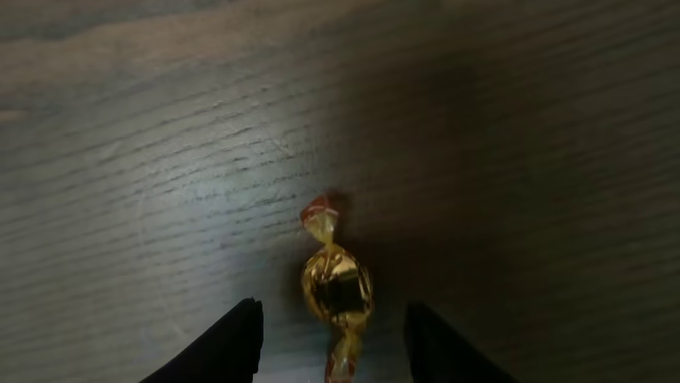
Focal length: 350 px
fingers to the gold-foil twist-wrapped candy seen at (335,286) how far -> about 5 mm
